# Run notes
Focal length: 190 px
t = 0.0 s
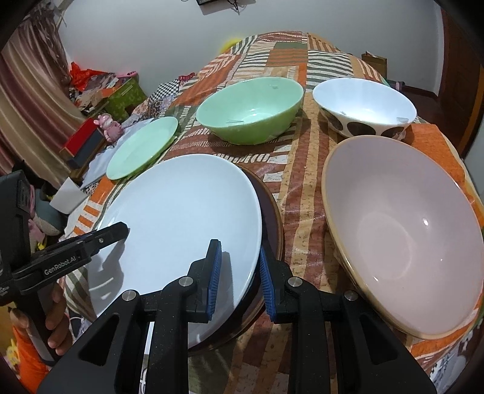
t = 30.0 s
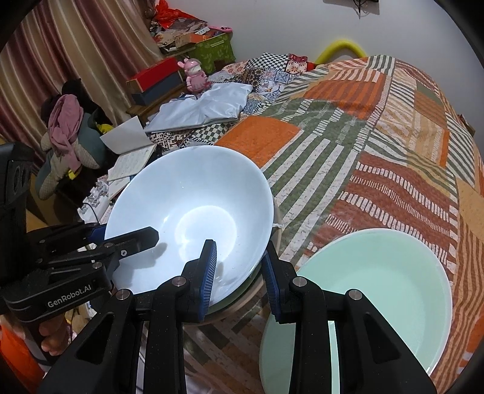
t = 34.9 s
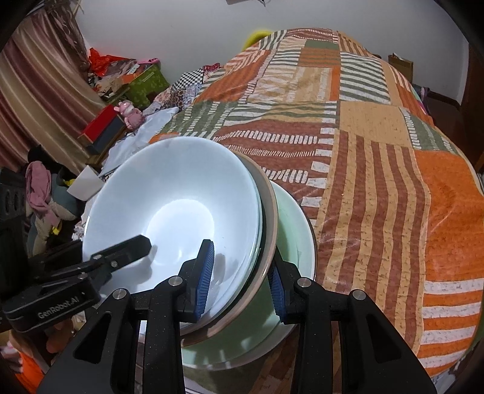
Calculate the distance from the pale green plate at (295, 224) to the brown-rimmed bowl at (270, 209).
1.9 inches
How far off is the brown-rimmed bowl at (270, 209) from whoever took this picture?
4.0 inches
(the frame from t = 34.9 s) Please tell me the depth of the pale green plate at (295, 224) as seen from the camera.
5.5 inches
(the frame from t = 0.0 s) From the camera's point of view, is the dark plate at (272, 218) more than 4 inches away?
Yes
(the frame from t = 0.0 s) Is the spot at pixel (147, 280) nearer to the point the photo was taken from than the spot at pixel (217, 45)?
Yes
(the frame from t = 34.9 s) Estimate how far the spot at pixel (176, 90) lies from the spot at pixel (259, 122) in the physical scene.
35.6 inches
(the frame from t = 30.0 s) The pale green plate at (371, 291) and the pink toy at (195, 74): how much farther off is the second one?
25.7 inches
